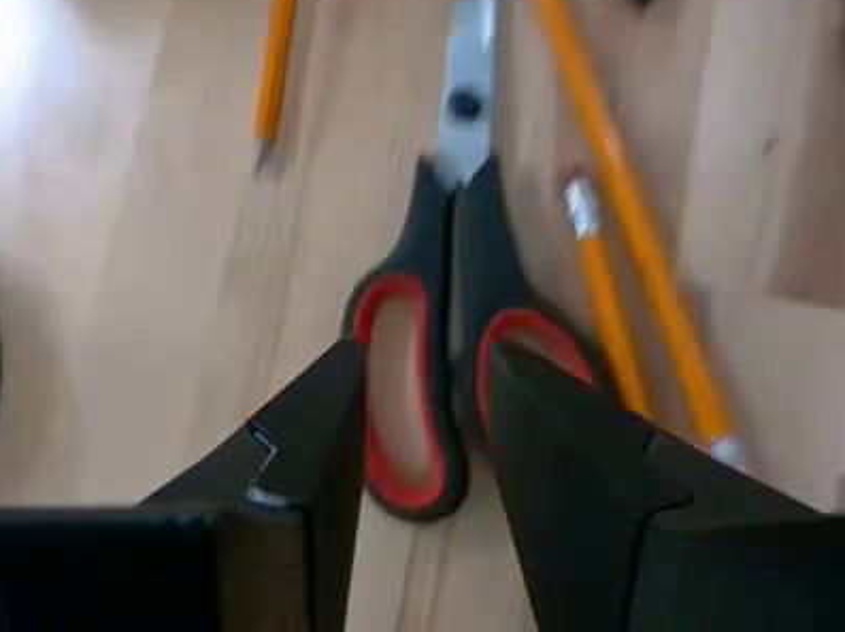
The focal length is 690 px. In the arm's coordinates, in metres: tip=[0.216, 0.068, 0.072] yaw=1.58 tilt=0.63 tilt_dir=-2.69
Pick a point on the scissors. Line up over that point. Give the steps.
Scissors: at (448, 271)
Spot straight below the gripper: (508, 385)
Error right in the picture ~ -0.016 m
Error up in the picture ~ 0.033 m
Picture right, in the arm's axes = (cos(yaw), sin(yaw)) = (cos(1.58), sin(1.58)) = (-0.009, 1.000)
Picture up, in the arm's axes = (-sin(yaw), cos(yaw)) = (-1.000, -0.009)
Move = error right * picture right + error up * picture up = -0.016 * (-0.009, 1.000) + 0.033 * (-1.000, -0.009) = (-0.033, -0.016) m
Goal = tip + move = (0.216, 0.068) + (-0.033, -0.016) = (0.183, 0.052) m
Distance to move = sqrt((-0.033)**2 + (-0.016)**2) = 0.037 m
Lined up to begin with (within 0.02 m)? 0.037 >= 0.02, so no
